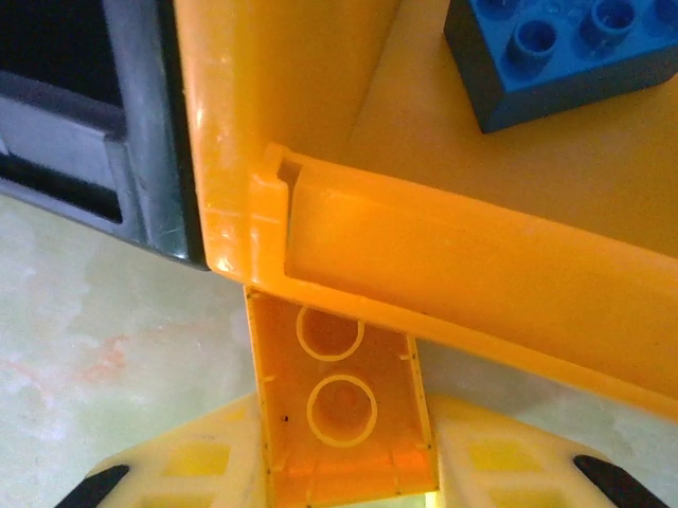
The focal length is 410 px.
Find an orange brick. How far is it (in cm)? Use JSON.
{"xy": [337, 370], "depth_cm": 8.0}
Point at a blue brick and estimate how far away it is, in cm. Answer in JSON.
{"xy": [561, 48], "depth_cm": 8.6}
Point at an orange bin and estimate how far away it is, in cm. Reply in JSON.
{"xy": [445, 266], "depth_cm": 6.1}
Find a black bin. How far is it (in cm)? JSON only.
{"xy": [96, 118], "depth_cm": 6.5}
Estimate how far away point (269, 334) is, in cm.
8.2
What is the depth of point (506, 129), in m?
0.102
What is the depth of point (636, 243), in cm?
9.5
